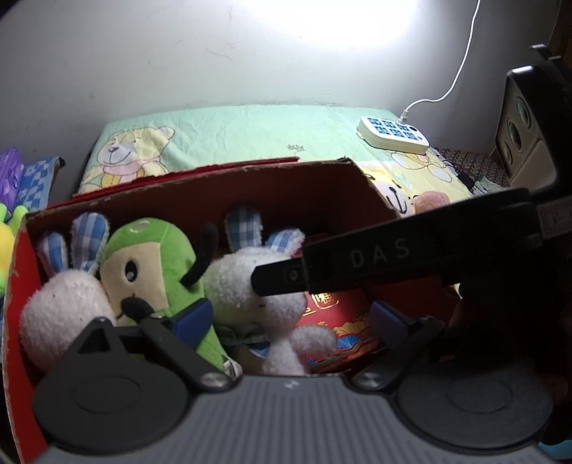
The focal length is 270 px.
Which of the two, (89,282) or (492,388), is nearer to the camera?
(492,388)

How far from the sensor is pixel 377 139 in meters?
0.512

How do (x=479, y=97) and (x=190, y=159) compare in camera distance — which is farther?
(x=479, y=97)

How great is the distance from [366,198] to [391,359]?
6.66 inches

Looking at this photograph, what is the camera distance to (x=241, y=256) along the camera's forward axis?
0.174 m

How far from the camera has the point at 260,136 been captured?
0.466 m

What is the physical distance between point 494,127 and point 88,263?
1512 mm

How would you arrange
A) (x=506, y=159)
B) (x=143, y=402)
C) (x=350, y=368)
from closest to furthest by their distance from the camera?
(x=143, y=402)
(x=506, y=159)
(x=350, y=368)

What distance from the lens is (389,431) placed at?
4.1cm

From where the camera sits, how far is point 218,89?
49.6cm

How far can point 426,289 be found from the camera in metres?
0.175

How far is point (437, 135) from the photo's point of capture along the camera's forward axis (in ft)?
2.875

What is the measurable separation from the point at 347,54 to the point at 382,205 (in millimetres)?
532

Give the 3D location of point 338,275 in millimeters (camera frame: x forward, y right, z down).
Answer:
(83, 14, 12)

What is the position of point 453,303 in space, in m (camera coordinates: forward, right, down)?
(0.154, 0.107, 0.045)

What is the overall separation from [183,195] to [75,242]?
91mm

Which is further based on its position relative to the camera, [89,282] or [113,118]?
[113,118]

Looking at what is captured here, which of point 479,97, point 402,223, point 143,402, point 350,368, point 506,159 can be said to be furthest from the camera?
point 479,97

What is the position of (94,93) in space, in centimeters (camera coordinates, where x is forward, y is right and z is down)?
(36.6, -41.1, -29.5)

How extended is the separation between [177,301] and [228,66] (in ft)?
1.707

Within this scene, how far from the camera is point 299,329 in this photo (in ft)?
0.566

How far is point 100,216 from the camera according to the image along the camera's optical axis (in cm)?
15.1

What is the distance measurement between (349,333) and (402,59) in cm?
72.8
